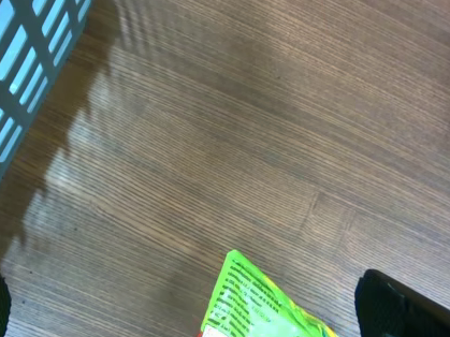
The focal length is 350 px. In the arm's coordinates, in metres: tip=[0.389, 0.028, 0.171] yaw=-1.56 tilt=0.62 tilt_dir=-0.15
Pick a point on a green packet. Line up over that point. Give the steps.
Green packet: pixel (256, 326)
Going straight down, the gripper lands at: (156, 246)
Gap right in the image ~ 0.072 m
Gap up in the image ~ -0.055 m
Image right, in the arm's axes = (cos(yaw), sin(yaw)) = (cos(-1.56), sin(-1.56)) = (0.011, -1.000)
Image up, in the arm's axes = (-sin(yaw), cos(yaw)) = (1.000, 0.011)
Move = gap right * image right + gap up * image up = 0.072 * (0.011, -1.000) + (-0.055) * (1.000, 0.011) = (-0.054, -0.073) m
Target = tip + move = (0.389, 0.028) + (-0.054, -0.073) = (0.335, -0.045) m
Distance to move = sqrt((-0.054)**2 + (-0.073)**2) = 0.091 m
Lined up already (within 0.02 m)? 0.091 >= 0.02, so no
